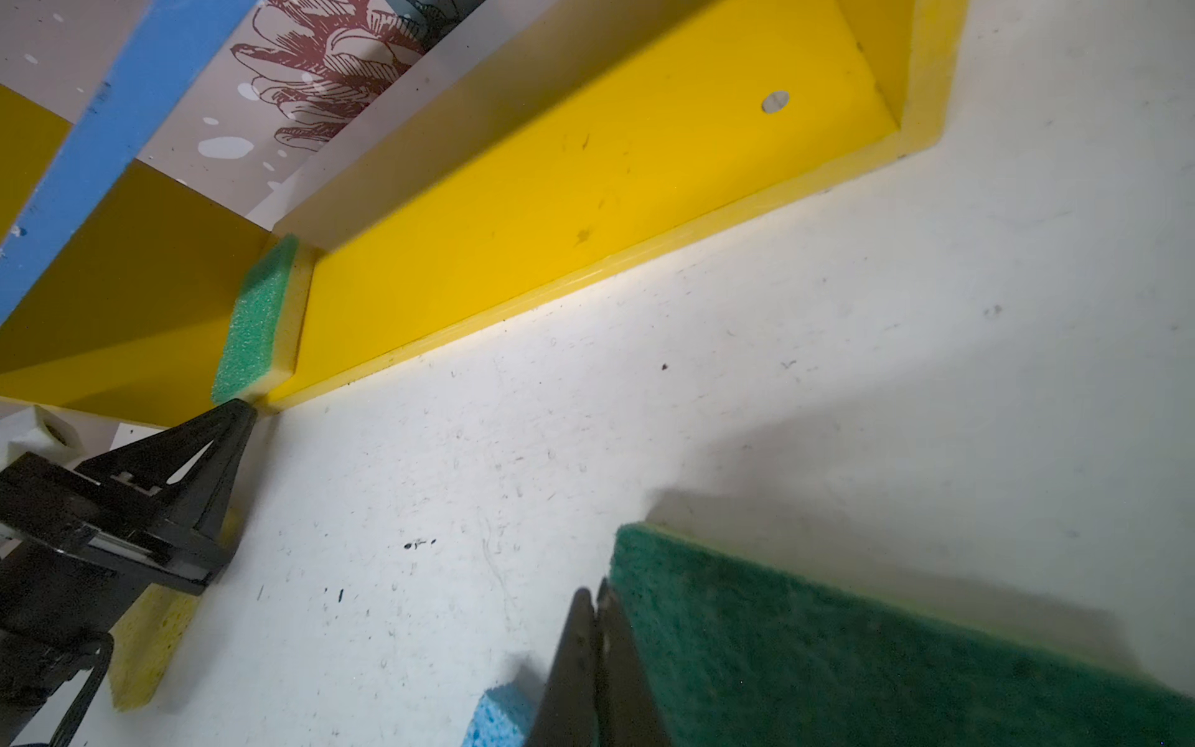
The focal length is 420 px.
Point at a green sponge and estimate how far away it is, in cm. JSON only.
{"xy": [259, 356], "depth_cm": 28.6}
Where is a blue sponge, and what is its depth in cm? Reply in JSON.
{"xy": [492, 722], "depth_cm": 13.7}
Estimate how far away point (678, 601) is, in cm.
11.7
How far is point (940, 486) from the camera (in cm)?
11.0
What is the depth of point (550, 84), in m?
0.244
